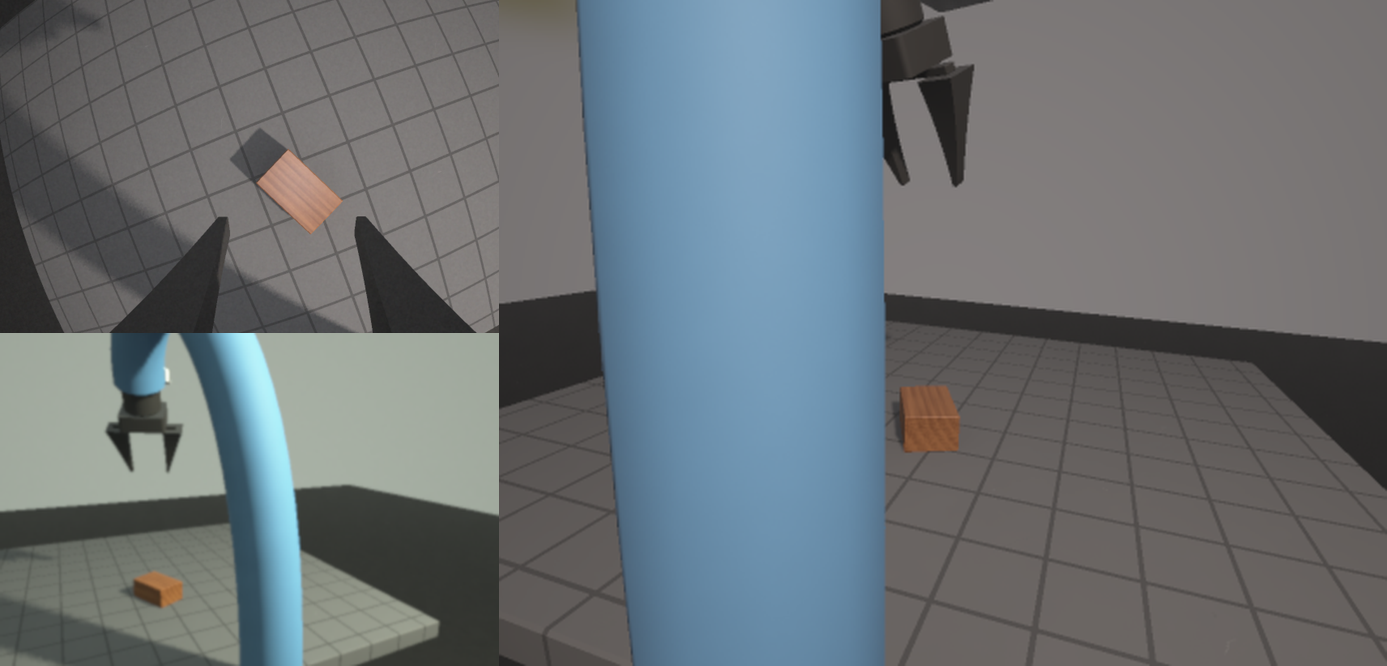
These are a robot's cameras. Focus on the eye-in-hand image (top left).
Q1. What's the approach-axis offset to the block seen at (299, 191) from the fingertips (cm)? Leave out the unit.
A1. 18.0

